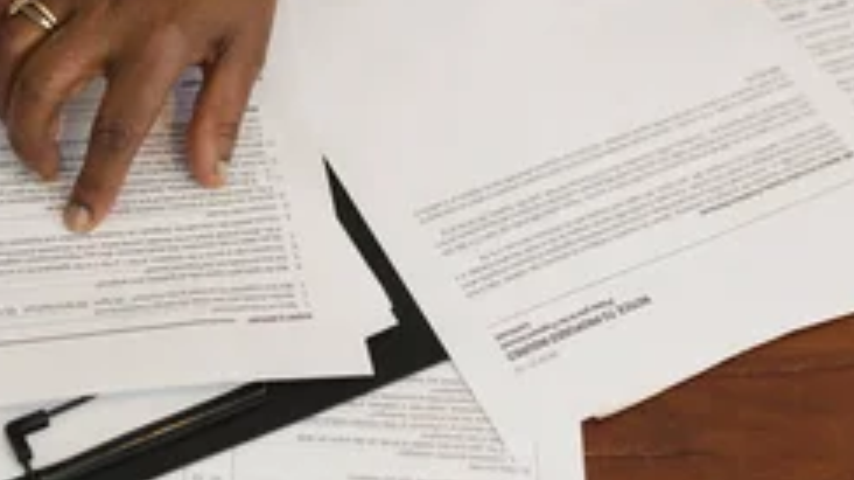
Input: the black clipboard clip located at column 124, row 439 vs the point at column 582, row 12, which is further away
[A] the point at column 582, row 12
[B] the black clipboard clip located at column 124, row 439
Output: A
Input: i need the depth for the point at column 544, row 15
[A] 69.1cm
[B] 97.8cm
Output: B
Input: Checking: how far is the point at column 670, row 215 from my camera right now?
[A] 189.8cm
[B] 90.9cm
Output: B
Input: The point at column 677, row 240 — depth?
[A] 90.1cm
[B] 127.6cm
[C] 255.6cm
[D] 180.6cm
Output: A
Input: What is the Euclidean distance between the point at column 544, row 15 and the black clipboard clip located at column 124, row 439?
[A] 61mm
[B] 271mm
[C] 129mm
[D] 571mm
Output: B
